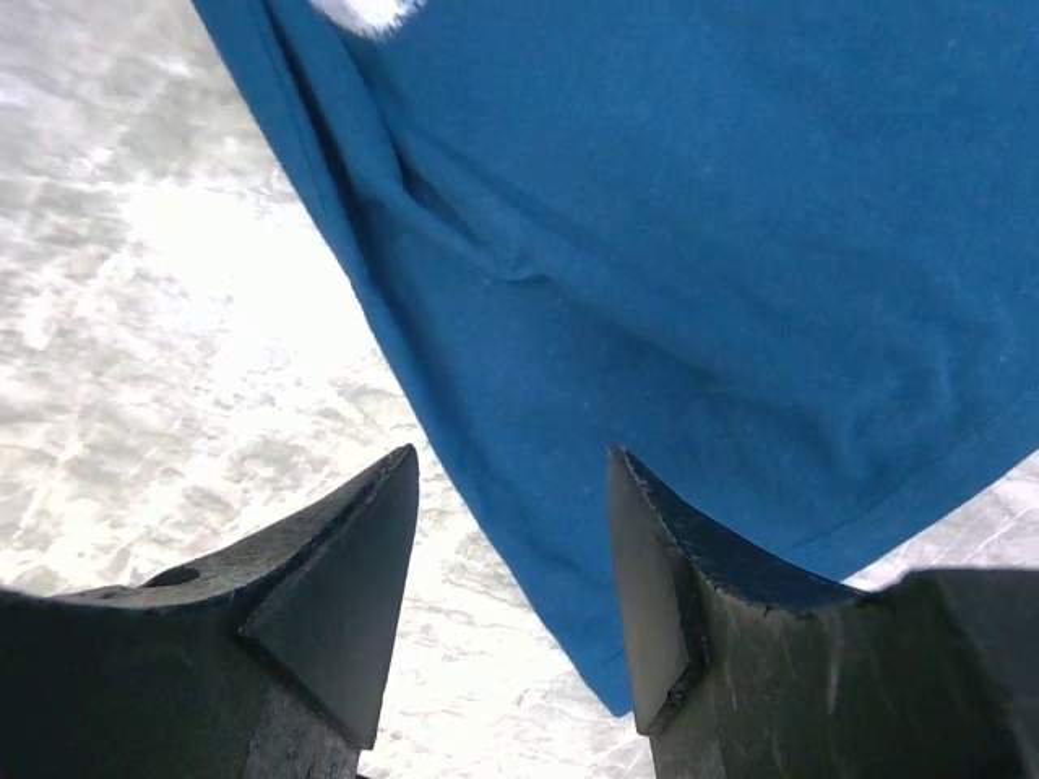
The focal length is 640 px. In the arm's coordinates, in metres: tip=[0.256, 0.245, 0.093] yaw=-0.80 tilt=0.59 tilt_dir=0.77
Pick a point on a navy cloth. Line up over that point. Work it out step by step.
Navy cloth: at (716, 236)
Where the gripper would land: (519, 372)
Error right in the picture ≈ 0.066 m
Error up in the picture ≈ 0.048 m
Picture right, in the arm's axes = (cos(yaw), sin(yaw)) = (cos(-0.80), sin(-0.80)) = (0.697, -0.717)
Picture up, in the arm's axes = (-sin(yaw), cos(yaw)) = (0.717, 0.697)
Move = error right * picture right + error up * picture up = 0.066 * (0.697, -0.717) + 0.048 * (0.717, 0.697) = (0.080, -0.014) m
New position = tip + move = (0.256, 0.245) + (0.080, -0.014) = (0.336, 0.231) m
Distance to move = sqrt(0.080^2 + (-0.014)^2) = 0.081 m
Already lined up (within 0.02 m)? 0.081 >= 0.02, so no
